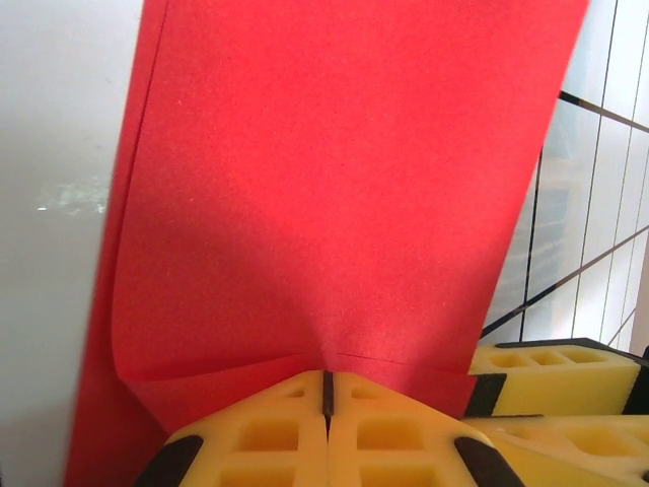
* **the paper at (x=335, y=183) observed depth:** 8.5cm.
* **the spot at (x=564, y=395) minus the spot at (x=235, y=270) depth:** 4.3cm.
* **the spot at (x=350, y=107) depth:** 8.4cm.
* **camera range to the spot at (x=214, y=168):** 6.7cm.
